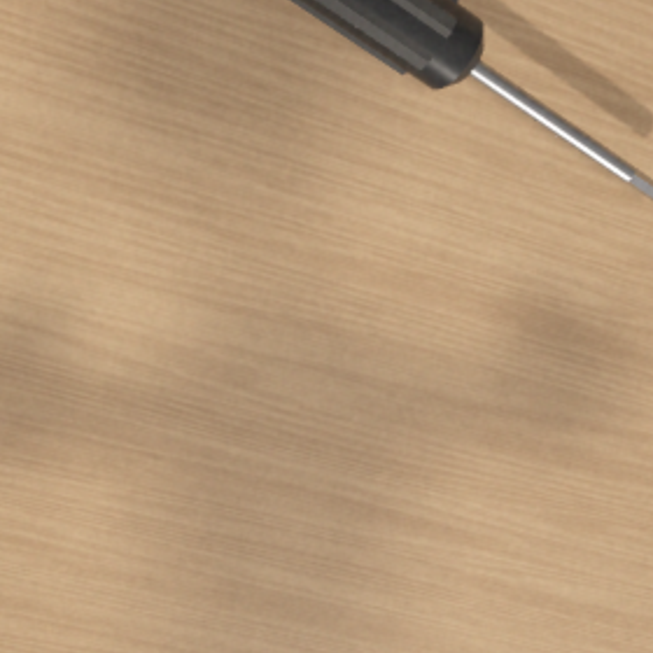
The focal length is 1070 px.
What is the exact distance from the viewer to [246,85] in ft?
0.747

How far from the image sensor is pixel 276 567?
0.319m

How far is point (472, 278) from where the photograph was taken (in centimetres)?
26.4

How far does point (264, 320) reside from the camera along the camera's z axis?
0.870ft

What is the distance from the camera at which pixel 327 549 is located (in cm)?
31.7

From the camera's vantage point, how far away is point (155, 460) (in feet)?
0.949

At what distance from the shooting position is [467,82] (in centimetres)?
23.3

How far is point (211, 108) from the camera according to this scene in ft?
0.755

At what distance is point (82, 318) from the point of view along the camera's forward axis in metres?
0.259
